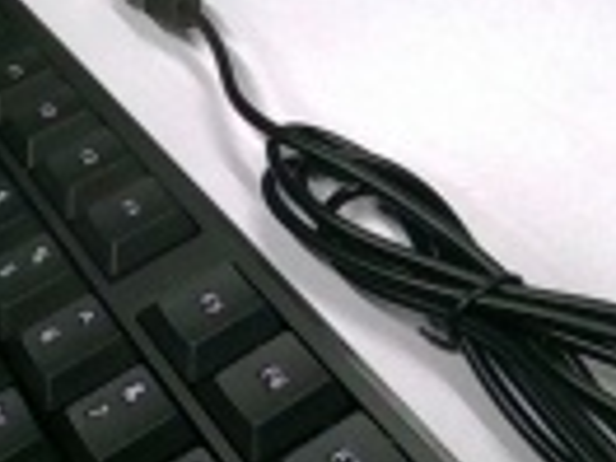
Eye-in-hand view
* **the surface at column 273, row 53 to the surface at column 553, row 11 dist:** 67mm
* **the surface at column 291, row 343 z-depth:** 158mm
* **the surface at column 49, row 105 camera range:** 210mm
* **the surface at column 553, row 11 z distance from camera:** 251mm
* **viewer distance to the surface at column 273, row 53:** 251mm
